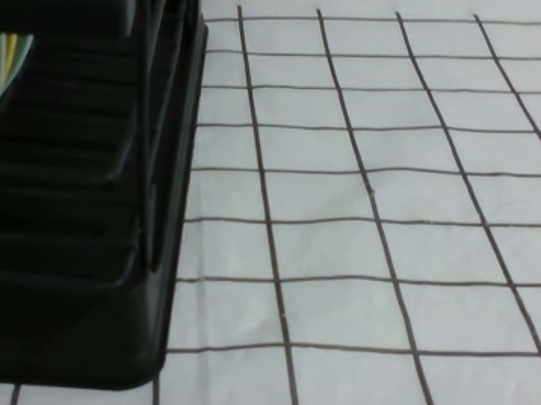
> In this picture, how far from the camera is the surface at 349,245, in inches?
Looks like 16.6 in.
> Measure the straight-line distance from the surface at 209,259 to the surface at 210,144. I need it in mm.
Roughly 93 mm.
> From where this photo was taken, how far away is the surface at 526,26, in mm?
Looks like 621 mm.
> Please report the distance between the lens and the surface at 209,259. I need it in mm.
The depth is 403 mm.
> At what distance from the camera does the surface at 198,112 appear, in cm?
Approximately 50.3 cm.
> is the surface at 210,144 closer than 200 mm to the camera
no
